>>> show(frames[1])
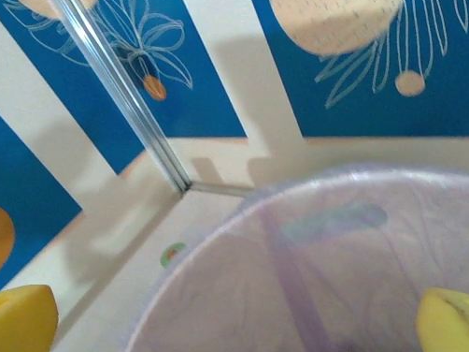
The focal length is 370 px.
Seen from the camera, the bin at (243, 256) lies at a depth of 0.269 m.
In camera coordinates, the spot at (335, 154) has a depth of 0.631 m.
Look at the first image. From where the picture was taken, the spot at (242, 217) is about 0.263 m away.
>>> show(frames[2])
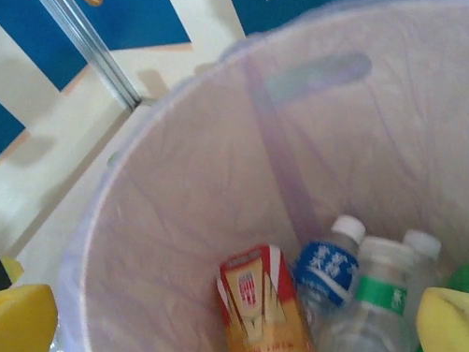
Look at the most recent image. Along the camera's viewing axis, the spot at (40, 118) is 0.764 m out.
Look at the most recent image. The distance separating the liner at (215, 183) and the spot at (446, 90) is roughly 0.173 m.
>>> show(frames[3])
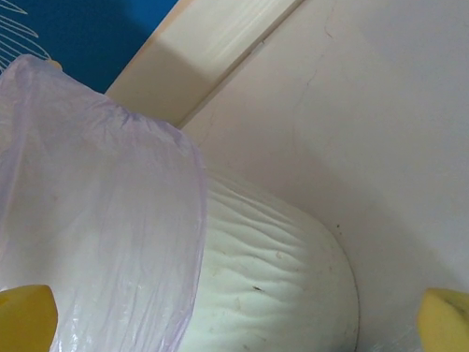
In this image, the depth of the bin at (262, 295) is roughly 0.229 m.
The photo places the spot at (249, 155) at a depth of 0.495 m.
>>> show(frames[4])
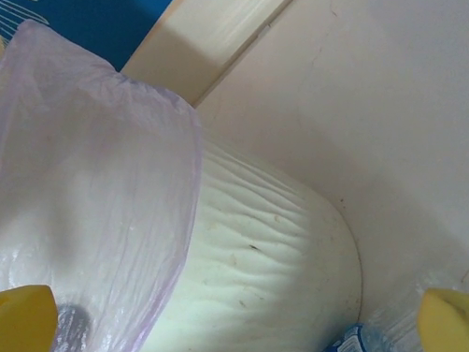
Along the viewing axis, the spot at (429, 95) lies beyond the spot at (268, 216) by 0.083 m.
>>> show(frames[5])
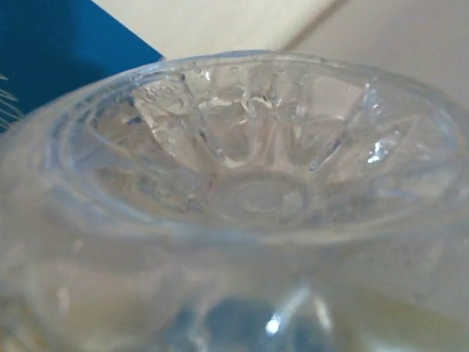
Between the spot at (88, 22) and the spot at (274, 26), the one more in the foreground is the spot at (88, 22).
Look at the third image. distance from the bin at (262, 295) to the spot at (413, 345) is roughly 0.150 m
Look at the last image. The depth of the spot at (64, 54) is 0.492 m.
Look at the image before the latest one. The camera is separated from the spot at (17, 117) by 0.140 m.
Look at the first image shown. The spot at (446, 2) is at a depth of 0.392 m.
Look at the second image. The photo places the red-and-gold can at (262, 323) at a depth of 0.244 m.
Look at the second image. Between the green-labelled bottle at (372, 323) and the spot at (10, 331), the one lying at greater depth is the green-labelled bottle at (372, 323).
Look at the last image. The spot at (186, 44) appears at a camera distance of 0.536 m.
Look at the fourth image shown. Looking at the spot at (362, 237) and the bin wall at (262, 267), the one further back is the spot at (362, 237).
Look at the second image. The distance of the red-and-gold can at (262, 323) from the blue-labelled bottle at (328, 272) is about 0.093 m.
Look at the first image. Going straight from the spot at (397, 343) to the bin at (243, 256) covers 0.185 m.
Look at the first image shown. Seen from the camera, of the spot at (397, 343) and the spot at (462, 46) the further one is the spot at (462, 46).
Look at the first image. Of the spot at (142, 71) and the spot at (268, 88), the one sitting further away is the spot at (142, 71).
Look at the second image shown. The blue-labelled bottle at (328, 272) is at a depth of 0.312 m.
